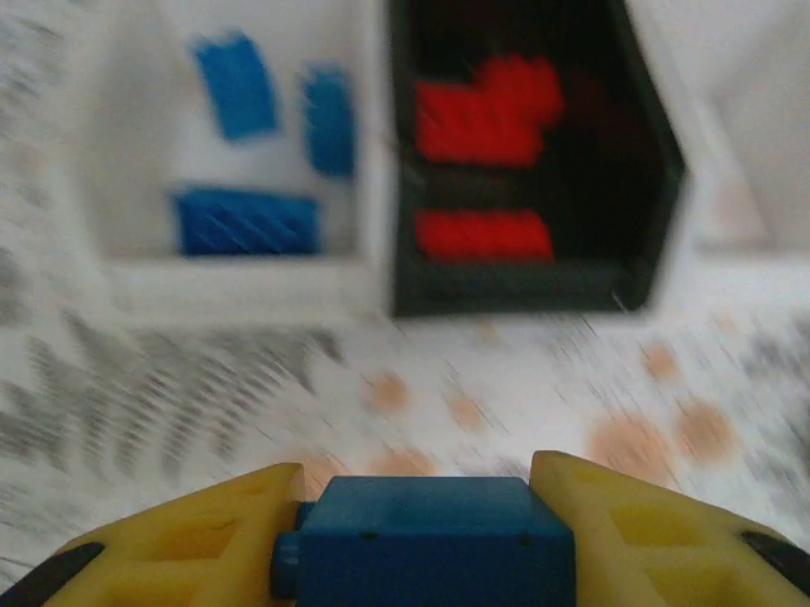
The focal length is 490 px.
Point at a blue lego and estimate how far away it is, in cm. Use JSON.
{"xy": [381, 543], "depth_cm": 6.5}
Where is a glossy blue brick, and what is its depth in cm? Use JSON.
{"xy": [237, 76], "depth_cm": 24.2}
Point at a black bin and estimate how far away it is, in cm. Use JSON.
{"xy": [603, 186], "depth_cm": 24.4}
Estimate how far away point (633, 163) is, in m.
0.219
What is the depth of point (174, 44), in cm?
25.1
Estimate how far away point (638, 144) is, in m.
0.215
